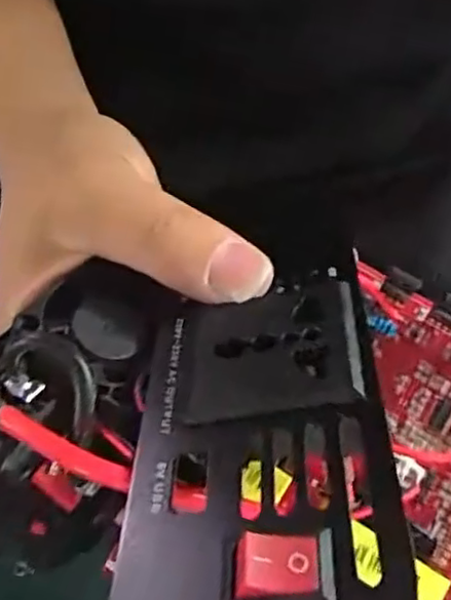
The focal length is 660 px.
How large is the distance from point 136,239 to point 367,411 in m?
0.080

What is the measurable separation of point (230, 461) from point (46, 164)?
0.112 metres

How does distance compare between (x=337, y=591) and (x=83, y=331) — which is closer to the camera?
(x=337, y=591)

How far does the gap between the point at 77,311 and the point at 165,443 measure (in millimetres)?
52

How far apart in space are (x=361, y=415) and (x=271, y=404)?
0.067 ft

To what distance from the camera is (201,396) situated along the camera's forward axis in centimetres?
16.3

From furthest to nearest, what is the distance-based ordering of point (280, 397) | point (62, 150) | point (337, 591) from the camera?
point (62, 150), point (280, 397), point (337, 591)

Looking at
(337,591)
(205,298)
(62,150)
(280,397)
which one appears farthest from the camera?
(62,150)

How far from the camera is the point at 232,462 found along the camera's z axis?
0.482 feet

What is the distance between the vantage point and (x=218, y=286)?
181 millimetres

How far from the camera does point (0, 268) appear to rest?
0.717 feet

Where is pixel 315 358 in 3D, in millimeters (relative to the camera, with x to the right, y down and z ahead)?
(21, 14, 157)

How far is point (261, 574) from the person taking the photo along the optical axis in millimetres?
120

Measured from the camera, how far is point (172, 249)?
0.181 m

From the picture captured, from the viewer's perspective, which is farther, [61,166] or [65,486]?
[61,166]

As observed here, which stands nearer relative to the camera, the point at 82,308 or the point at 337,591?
the point at 337,591

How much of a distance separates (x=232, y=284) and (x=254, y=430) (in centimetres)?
4.5

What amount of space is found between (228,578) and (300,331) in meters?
0.061

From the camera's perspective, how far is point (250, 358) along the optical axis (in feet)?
0.543

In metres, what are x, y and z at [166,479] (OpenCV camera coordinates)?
(-0.013, 0.039, 0.149)

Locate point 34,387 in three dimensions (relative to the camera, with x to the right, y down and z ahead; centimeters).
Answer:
(-5.0, 2.3, 17.5)

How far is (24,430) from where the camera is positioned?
0.165m

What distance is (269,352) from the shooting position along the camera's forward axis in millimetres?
165
